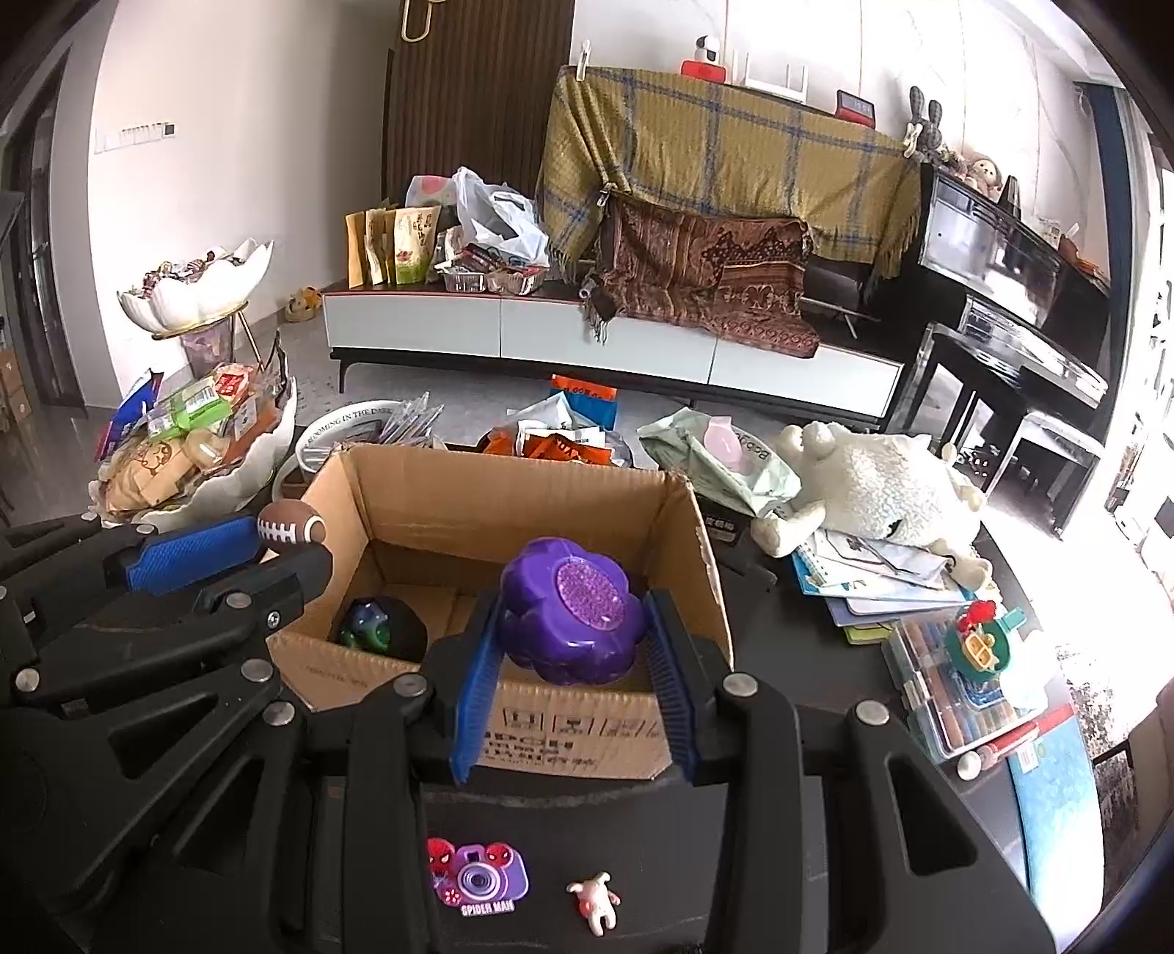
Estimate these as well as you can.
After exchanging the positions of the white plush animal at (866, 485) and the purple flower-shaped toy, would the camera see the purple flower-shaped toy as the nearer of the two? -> no
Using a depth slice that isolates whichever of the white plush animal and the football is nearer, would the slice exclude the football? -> no
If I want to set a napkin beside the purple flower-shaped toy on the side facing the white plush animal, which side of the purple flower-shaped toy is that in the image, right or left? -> right
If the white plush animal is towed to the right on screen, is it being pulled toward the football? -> no
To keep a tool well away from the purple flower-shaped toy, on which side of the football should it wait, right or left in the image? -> left
